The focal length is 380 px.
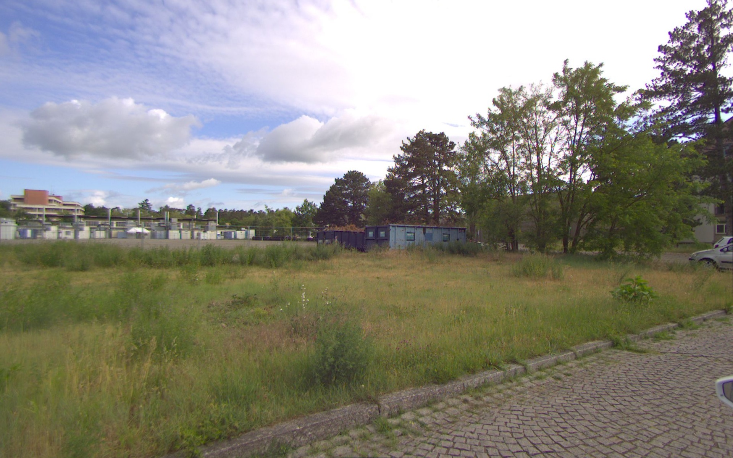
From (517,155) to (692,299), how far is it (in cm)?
1677

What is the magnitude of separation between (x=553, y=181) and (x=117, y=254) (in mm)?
18735

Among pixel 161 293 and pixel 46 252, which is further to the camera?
pixel 46 252

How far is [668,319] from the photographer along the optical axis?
672 cm

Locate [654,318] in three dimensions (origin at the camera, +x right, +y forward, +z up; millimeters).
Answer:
(5040, 6648, -1483)

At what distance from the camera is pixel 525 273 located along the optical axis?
1234 cm

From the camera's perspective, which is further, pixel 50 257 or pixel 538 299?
pixel 50 257

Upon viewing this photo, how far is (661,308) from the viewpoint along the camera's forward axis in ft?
23.1

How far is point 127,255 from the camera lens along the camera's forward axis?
13639 millimetres

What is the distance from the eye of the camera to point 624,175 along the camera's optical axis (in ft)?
59.1

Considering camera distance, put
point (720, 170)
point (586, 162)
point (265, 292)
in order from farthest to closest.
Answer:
point (720, 170)
point (586, 162)
point (265, 292)

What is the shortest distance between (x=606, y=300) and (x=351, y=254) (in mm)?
11030

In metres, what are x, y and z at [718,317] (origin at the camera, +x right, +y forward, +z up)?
(6.75, 7.27, -1.60)

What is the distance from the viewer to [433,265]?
50.4ft

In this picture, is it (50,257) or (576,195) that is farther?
(576,195)

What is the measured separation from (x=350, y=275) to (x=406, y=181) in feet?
163

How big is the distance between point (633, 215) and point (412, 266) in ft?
33.0

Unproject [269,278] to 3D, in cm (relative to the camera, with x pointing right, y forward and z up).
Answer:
(-276, 1040, -125)

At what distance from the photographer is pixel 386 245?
19.9 metres

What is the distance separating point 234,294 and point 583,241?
56.0ft

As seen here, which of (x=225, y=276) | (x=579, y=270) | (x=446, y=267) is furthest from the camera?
(x=446, y=267)

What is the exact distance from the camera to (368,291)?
939cm

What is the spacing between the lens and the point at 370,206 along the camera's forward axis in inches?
3053
